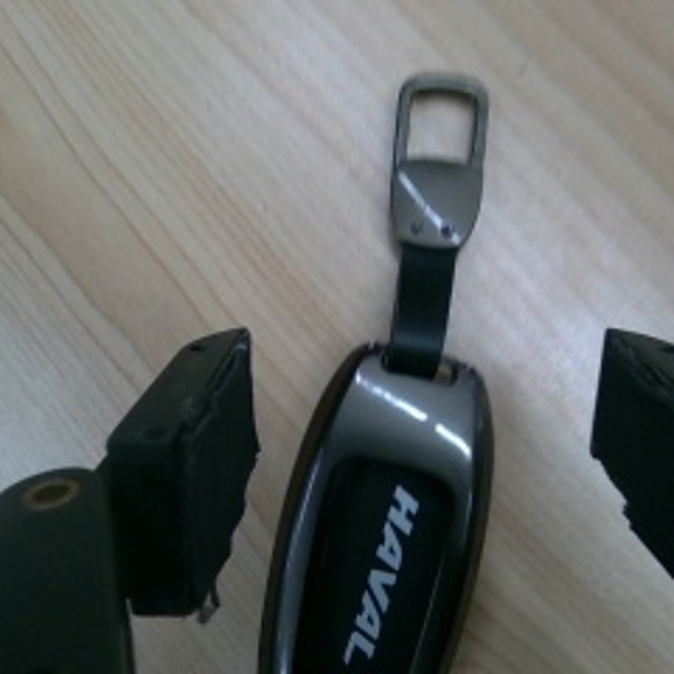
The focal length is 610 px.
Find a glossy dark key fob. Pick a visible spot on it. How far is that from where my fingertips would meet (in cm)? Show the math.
Where the fingertips would meet: pixel (420, 372), depth ≈ 11.2 cm
Glossy dark key fob: pixel (388, 498), depth ≈ 12.1 cm
Forward = object depth − fingertip depth = 12.1 − 11.2 = 0.9 cm
Right of the fingertips ≈ -0.6 cm
Down from the fingertips ≈ 2.5 cm
Total distance = √(forward² + right² + down²) = √(0.9² + (-0.6)² + 2.5²) = 2.7 cm
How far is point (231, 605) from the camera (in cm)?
13.7
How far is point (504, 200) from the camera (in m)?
0.144
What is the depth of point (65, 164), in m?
0.149
